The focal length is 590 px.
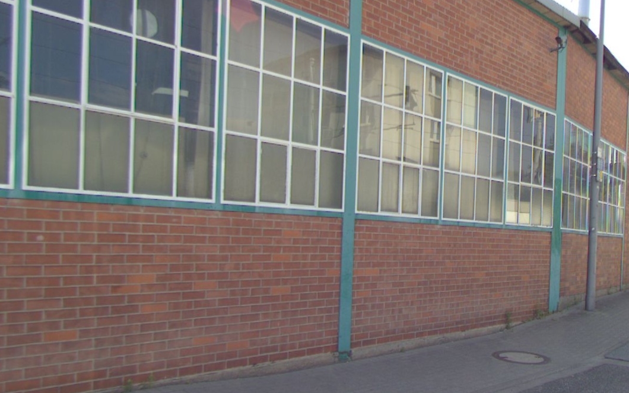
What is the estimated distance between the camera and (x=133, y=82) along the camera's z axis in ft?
16.9

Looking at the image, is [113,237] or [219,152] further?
[219,152]

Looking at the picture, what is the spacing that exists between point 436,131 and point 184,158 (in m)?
3.61

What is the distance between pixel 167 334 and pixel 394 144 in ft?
12.6

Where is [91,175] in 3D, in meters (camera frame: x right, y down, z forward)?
(-1.93, -0.17, 5.46)

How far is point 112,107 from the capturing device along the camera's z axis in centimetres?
508

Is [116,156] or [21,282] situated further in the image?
[116,156]

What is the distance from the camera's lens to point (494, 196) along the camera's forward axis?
928 cm

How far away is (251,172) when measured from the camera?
6220mm

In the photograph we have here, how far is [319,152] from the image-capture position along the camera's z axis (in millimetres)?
6512

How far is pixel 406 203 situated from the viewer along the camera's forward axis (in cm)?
787

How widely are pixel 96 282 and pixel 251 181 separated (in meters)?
1.83

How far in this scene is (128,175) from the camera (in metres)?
5.62

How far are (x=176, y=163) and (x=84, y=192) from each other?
0.82m

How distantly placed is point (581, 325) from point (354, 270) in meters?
4.60

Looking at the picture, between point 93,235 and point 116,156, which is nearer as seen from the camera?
point 93,235

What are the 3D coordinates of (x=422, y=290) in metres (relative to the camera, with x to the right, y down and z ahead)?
(1.43, 1.19, 7.60)

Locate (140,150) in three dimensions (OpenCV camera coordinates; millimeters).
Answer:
(-1570, -393, 5687)

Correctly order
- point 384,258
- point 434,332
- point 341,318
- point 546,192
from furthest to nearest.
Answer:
1. point 546,192
2. point 434,332
3. point 384,258
4. point 341,318

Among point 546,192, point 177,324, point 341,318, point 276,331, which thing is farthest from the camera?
point 546,192

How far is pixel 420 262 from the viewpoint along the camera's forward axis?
298 inches

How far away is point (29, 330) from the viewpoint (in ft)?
15.2

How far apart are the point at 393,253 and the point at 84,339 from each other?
3701mm
